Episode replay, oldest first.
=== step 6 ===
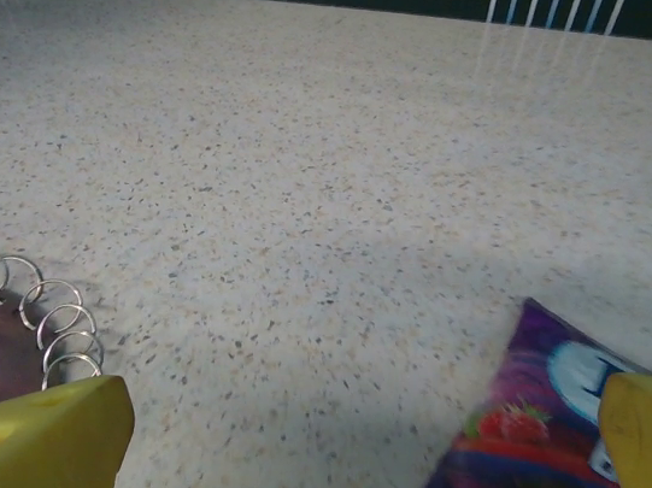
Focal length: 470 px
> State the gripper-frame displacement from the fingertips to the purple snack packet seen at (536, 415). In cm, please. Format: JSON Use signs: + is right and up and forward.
{"right_cm": 5.5, "up_cm": -4.8, "forward_cm": 3.9}
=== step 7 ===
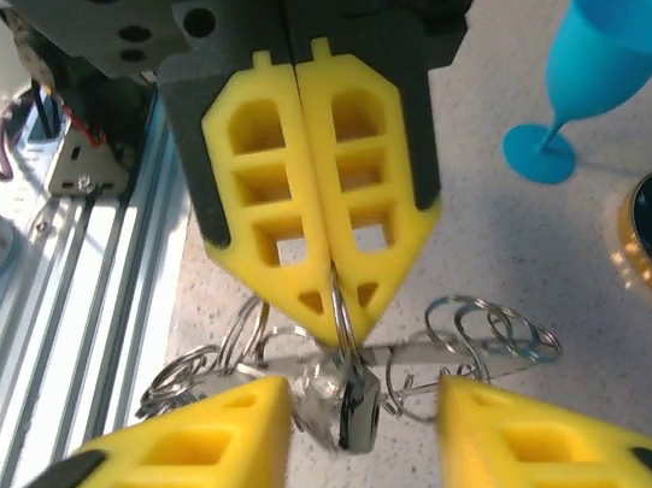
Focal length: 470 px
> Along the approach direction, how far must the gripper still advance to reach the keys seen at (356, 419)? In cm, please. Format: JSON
{"value_cm": 1.1}
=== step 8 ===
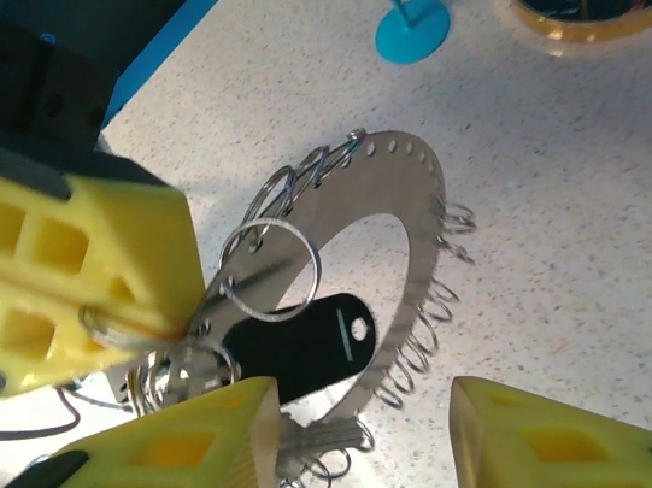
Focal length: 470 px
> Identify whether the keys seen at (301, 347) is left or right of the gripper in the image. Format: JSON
{"value": "left"}
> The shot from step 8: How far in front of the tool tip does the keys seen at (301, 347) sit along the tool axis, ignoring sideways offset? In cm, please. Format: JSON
{"value_cm": 2.9}
